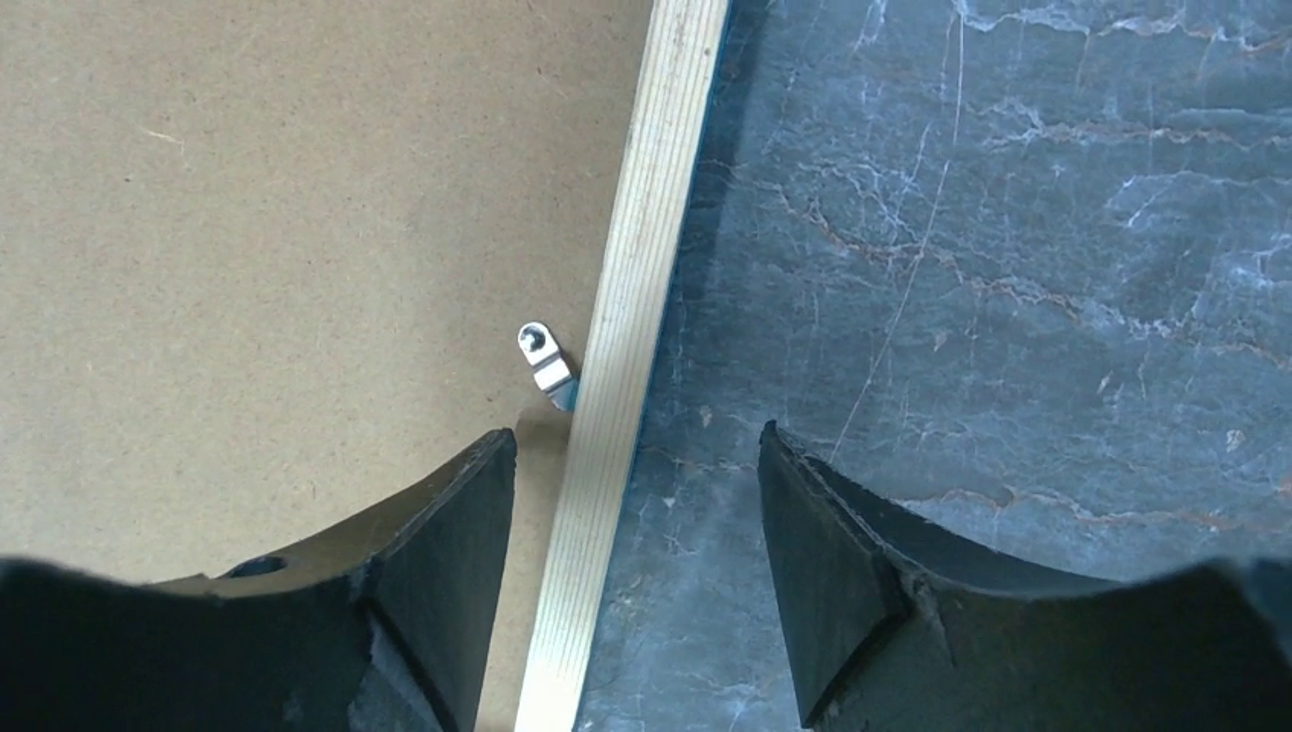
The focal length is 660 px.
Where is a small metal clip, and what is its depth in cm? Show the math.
Pixel: (553, 377)
Edge pixels: (525, 325), (572, 408)
Span in the image = sqrt((572 - 525)^2 + (408 - 325)^2) = 95 px
True span: about 2.3 cm
Distance = focal length * true span / span in the image = 660 * 2.3 / 95 = 16.0 cm
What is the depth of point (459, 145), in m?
0.150
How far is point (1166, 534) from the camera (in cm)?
15.8
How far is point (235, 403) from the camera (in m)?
0.171
